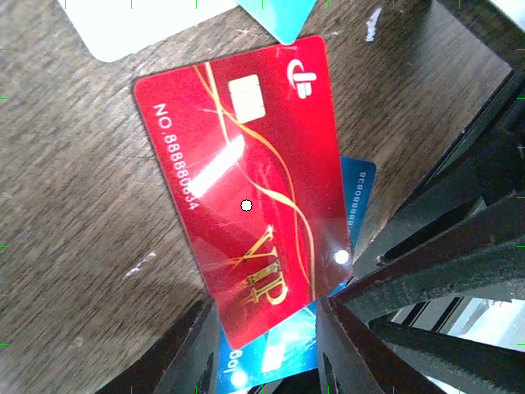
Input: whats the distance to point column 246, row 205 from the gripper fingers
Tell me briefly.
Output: My estimate: 1.3 inches.
